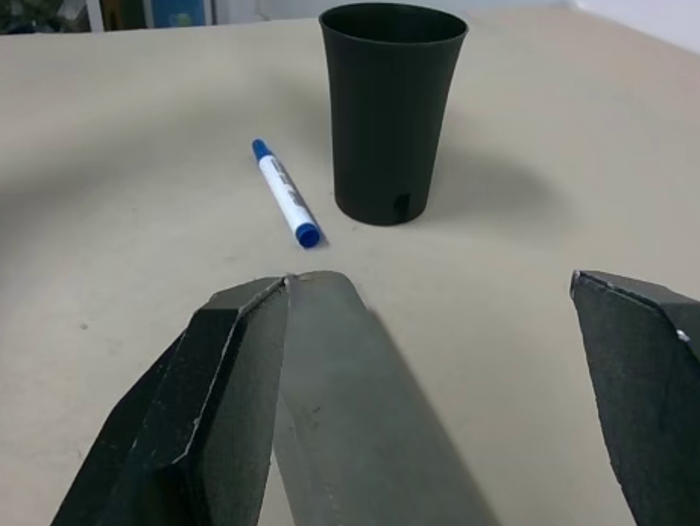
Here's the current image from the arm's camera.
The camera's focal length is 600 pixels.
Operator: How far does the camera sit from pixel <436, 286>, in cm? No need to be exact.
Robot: About 31cm
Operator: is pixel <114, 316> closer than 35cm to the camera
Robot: Yes
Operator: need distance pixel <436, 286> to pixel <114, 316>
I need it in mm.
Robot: About 157mm
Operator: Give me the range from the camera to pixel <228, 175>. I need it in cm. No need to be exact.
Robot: About 39cm
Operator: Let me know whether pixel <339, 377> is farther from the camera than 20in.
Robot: No
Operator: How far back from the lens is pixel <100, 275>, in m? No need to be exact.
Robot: About 0.30m
